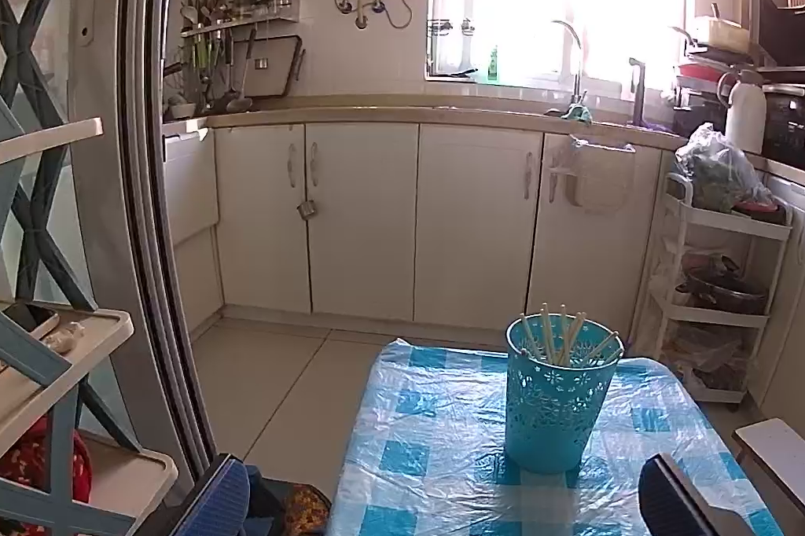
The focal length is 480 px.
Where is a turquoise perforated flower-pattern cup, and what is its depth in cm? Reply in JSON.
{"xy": [559, 402], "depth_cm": 49.5}
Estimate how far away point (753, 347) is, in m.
1.260
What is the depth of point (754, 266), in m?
1.289
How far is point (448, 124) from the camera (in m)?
1.345
